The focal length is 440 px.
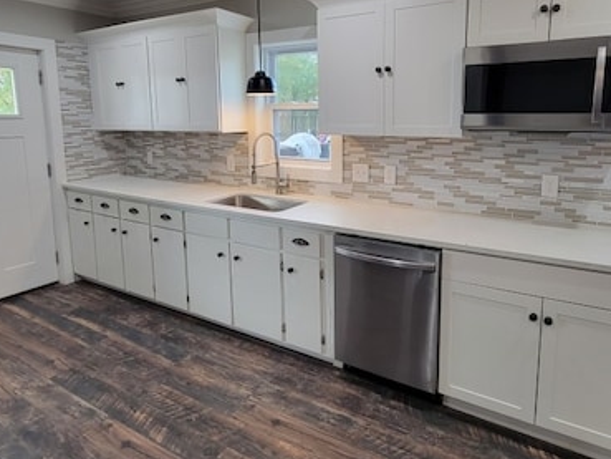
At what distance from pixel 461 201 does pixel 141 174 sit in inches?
121

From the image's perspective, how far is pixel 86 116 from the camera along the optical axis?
4.01 m

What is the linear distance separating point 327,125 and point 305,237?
2.31 ft

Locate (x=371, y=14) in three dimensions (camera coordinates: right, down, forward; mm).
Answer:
(376, -1217, 2290)

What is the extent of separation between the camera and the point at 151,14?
3760mm

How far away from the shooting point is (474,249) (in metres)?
1.99

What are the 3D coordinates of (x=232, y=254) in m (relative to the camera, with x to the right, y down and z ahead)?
(-0.46, 0.14, 2.93)

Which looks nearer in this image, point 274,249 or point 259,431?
point 259,431

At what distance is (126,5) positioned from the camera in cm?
386

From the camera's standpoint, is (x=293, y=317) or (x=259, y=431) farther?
(x=293, y=317)

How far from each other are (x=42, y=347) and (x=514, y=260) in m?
2.92

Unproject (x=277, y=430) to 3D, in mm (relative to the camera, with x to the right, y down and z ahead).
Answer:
(-122, 936, 2269)

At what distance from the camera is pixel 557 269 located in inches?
72.1

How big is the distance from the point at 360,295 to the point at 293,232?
53 cm

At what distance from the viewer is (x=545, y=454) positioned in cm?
204

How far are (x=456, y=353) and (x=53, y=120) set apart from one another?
11.9 ft

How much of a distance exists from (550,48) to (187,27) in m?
2.47

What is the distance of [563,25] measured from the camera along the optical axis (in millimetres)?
1813

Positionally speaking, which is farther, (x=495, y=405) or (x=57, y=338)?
(x=57, y=338)

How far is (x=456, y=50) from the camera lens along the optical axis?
2.10m

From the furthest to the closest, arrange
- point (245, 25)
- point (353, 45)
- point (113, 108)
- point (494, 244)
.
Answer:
point (113, 108), point (245, 25), point (353, 45), point (494, 244)

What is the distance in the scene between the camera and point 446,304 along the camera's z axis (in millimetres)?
2161

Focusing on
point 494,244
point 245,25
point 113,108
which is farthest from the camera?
point 113,108
